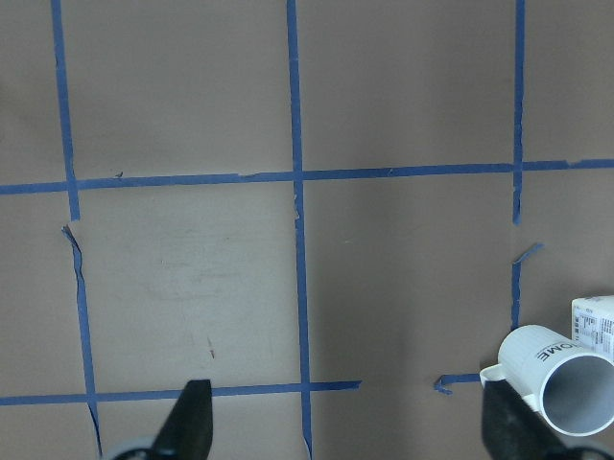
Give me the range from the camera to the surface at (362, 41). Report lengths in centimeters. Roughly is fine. 46
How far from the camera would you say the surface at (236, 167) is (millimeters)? 470
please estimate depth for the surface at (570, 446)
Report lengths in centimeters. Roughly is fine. 52
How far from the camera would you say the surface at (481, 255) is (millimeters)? 489
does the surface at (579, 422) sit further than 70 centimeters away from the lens No
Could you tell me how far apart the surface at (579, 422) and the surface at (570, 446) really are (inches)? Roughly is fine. 5
